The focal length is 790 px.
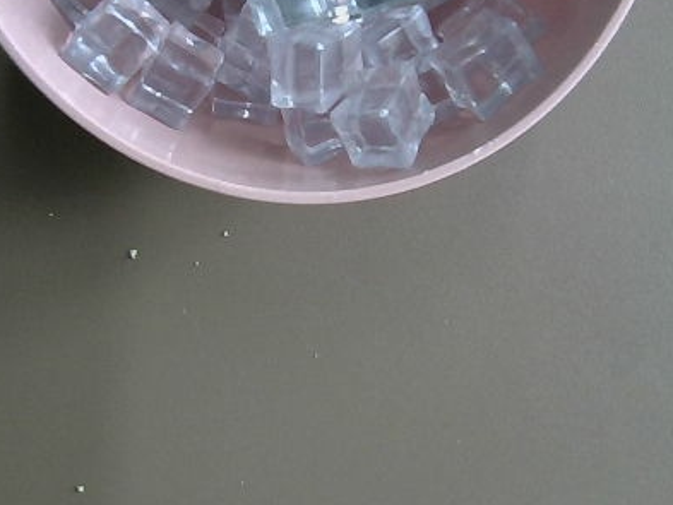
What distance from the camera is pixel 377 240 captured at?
322 millimetres

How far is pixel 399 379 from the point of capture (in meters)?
0.331

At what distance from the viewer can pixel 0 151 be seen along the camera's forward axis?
303mm

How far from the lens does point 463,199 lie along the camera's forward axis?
323mm

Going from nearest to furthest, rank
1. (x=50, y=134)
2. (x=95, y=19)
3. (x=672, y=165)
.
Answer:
(x=95, y=19) < (x=50, y=134) < (x=672, y=165)

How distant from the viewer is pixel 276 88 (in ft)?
0.784

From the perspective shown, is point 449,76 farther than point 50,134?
No

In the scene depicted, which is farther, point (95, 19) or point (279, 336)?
point (279, 336)

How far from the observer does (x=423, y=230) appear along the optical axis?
1.061 ft

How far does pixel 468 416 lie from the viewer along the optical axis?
0.336 m

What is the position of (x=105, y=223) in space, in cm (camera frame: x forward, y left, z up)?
(31.1, 9.2, 1.2)

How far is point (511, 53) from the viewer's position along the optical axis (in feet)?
0.772

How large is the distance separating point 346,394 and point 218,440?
5.7 centimetres

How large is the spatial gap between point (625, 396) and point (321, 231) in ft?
0.486

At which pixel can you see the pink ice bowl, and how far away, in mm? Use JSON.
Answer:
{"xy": [271, 173], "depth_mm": 238}

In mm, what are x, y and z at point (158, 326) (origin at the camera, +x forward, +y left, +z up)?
(318, 72, -30)

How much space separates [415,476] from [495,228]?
11.0cm
